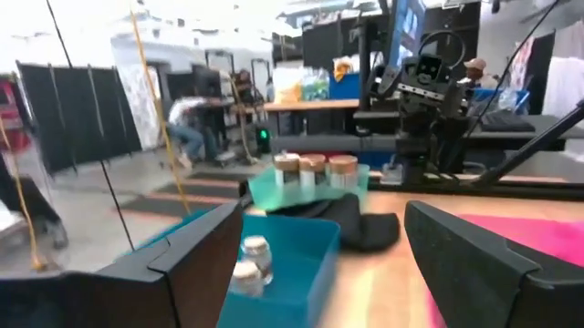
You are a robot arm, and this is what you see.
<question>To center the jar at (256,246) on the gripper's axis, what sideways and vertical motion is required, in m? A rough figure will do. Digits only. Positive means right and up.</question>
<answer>(-0.06, -0.18)</answer>
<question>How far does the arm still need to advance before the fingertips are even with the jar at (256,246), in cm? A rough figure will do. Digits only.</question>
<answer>24</answer>
